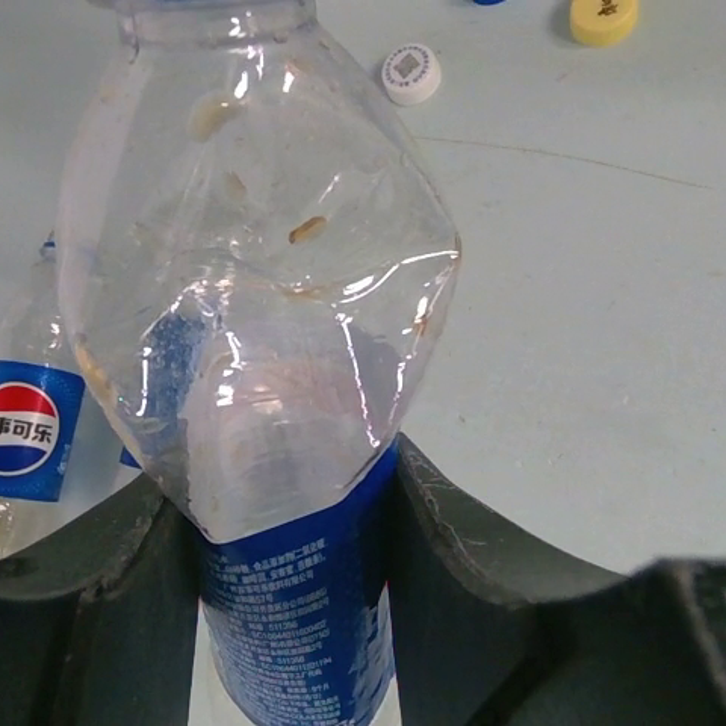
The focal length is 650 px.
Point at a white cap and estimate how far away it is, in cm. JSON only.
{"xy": [410, 71], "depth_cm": 34.1}
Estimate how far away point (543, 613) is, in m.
0.039
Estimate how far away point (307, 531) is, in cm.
10.6
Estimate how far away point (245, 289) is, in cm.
9.5
